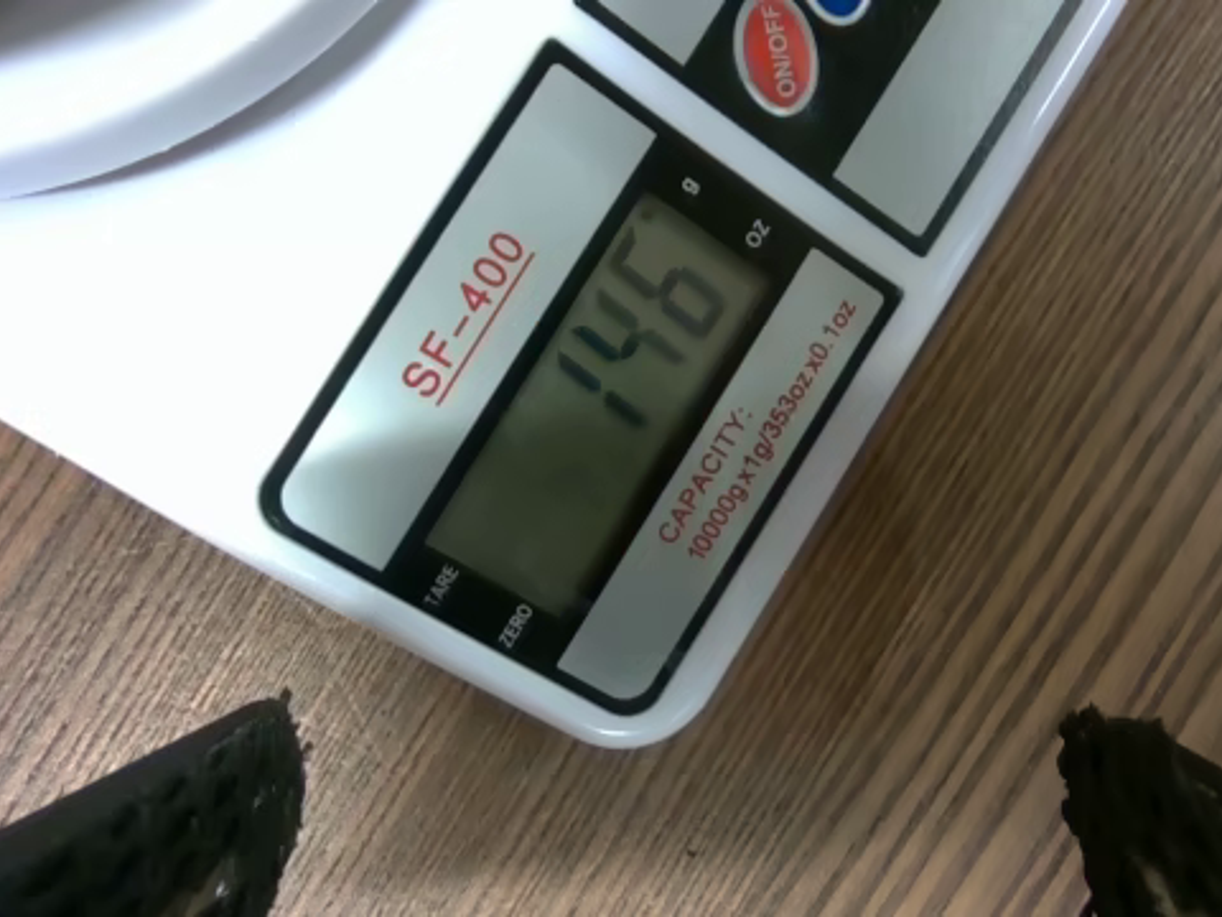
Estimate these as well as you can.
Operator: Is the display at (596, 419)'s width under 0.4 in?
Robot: no
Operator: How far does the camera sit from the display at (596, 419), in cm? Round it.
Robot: I'd say 10 cm.
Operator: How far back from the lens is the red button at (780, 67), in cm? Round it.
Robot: Roughly 11 cm from the viewpoint.
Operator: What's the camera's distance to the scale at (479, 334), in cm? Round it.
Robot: That's 10 cm.
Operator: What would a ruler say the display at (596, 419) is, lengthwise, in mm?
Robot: Maybe 51 mm.
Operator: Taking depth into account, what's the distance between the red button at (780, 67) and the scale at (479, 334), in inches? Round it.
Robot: approx 2 in
